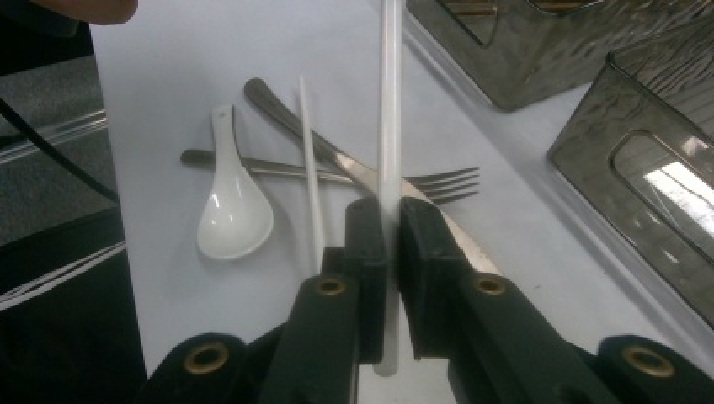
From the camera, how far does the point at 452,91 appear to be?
275 mm

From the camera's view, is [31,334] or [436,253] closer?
[436,253]

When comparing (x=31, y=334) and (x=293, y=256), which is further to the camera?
(x=31, y=334)

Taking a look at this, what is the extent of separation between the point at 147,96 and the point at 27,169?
110.9cm

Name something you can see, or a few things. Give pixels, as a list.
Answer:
- white chopstick [388, 108]

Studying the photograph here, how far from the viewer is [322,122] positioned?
10.30 inches

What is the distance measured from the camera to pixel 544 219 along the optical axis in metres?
0.218

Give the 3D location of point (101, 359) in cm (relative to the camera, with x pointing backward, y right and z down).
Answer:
(-23.0, -16.2, 10.0)

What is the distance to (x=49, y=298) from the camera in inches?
10.11

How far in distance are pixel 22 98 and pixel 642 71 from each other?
1.628 m

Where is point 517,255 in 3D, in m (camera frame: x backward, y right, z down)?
(-0.207, 0.091, 0.030)

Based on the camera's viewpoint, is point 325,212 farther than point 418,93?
No

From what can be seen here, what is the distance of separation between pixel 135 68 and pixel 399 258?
1.010ft

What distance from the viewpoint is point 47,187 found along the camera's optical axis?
1021mm

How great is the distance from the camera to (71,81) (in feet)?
4.050

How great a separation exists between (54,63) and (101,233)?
1204 millimetres

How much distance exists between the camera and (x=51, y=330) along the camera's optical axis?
24.2 cm

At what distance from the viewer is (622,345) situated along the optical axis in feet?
0.177
